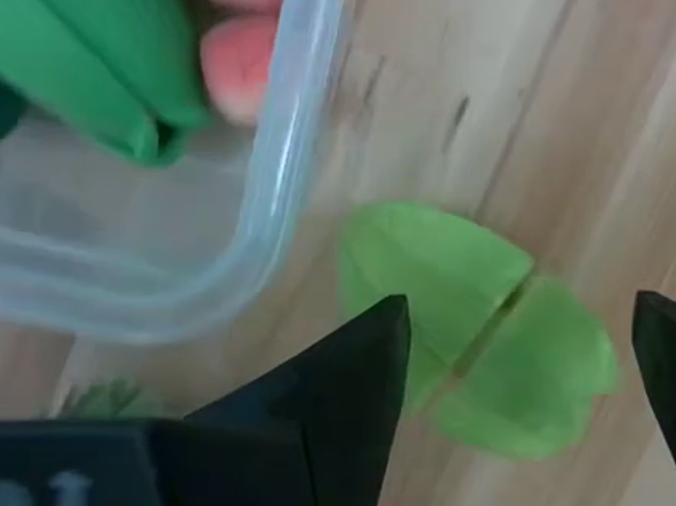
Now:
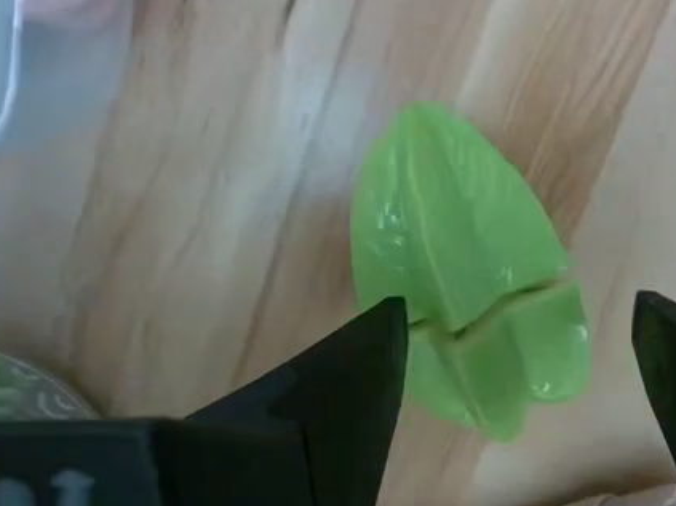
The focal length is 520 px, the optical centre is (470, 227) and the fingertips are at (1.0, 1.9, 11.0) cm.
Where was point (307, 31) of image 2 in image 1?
[476, 133]
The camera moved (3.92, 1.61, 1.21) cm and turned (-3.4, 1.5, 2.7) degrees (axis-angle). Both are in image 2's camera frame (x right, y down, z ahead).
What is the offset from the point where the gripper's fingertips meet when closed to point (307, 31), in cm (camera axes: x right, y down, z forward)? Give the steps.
Same point in image 1: (476, 133)
Lens distortion: small
Corrected for the turn = (476, 133) rotated by (3.4, -1.5, -2.7) degrees = (457, 101)
Parallax in x = 457 − 307 = 150 px
Pixels from centre = 457 − 470 = -13 px
Depth = (focal length × move right − pixels from centre × move ahead) / parallax = (520 × 3.92 − (-13) × 1.21) / 150 = (2038.4 − (-15.73)) / 150 = 2054.13 / 150 = 13.7 cm
Right of the camera = (x − centre x) × depth / focal length = (307 − 470) × 13.7 / 520 = -4.3 cm
Down from the camera = (y − centre y) × depth / focal length = (31 − 227) × 13.7 / 520 = -5.2 cm
From the fingertips = (right, down, depth) − fingertips = (-4.3, -5.2, 13.7) − (1.0, 1.9, 11.0) = (-5.3, -7.1, 2.7) cm
If I closed now, would that point be between the fingertips? no
